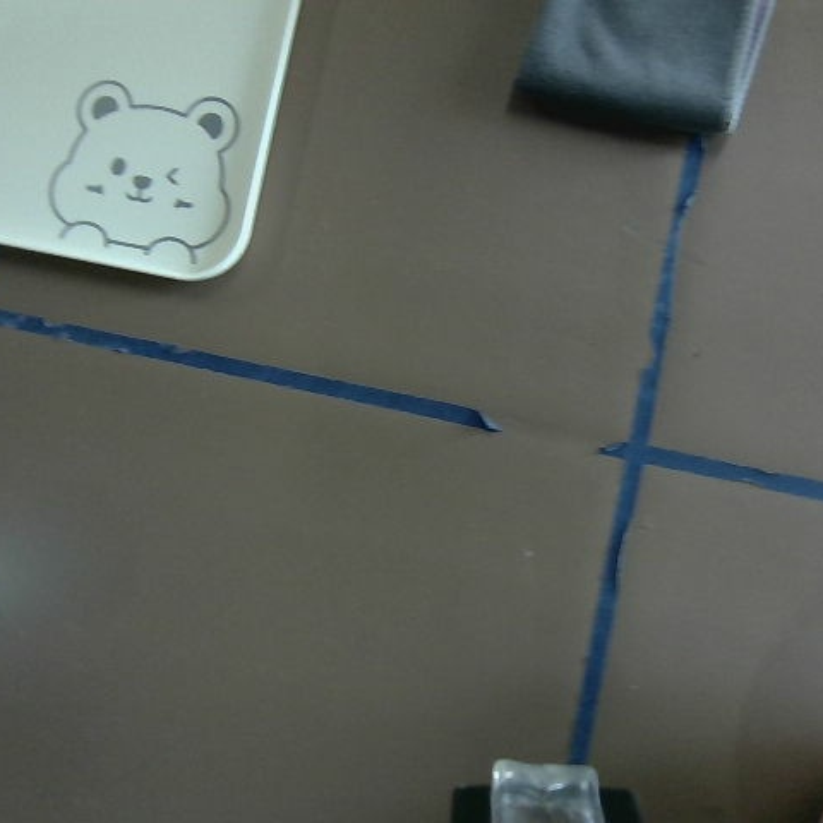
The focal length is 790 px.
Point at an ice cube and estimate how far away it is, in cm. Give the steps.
Position in the image: (547, 796)
Opposite edges: (491, 791), (599, 791)
Size in pixels = 599 - 491 = 108 px
Actual size ≈ 2.0 cm
Depth = focal length × actual size / size in pixels = 790 × 2.0 / 108 = 14.6 cm
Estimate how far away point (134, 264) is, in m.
0.457
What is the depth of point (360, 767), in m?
0.424
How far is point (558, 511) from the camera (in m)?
0.424
